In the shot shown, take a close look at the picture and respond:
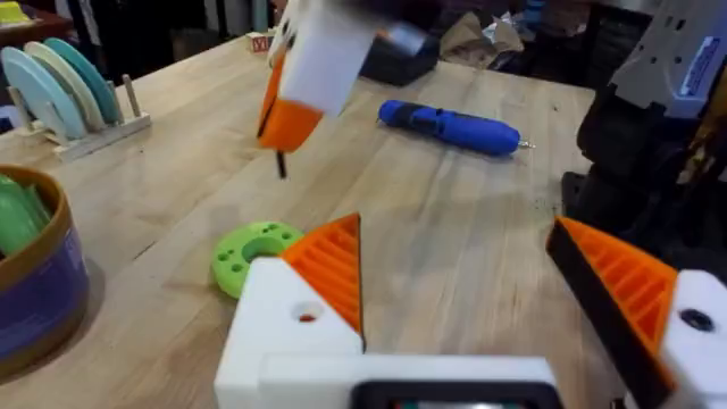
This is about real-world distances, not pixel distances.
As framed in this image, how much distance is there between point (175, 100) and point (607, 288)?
670 millimetres

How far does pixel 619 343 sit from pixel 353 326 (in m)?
0.078

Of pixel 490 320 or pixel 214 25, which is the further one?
pixel 214 25

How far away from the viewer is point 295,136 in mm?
231

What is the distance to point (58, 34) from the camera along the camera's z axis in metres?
1.281

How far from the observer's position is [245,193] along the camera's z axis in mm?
473

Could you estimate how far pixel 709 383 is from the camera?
0.312 ft

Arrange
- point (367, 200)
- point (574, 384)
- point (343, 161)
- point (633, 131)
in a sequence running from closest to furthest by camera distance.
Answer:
point (574, 384) < point (633, 131) < point (367, 200) < point (343, 161)

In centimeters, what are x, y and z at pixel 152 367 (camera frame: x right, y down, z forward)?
(-14.9, 11.4, 29.7)

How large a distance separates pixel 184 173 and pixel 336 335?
1.471 feet

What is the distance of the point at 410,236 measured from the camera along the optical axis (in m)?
0.436

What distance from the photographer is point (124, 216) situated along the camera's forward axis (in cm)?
42.6

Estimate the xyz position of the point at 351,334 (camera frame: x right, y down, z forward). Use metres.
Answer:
(-0.002, 0.032, 0.106)

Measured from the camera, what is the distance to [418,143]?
0.603 meters

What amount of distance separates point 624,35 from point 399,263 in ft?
4.982

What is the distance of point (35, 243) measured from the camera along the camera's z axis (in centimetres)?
25.2

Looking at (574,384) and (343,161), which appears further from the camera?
(343,161)

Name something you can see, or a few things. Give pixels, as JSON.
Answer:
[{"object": "small dark screw", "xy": [280, 167]}]
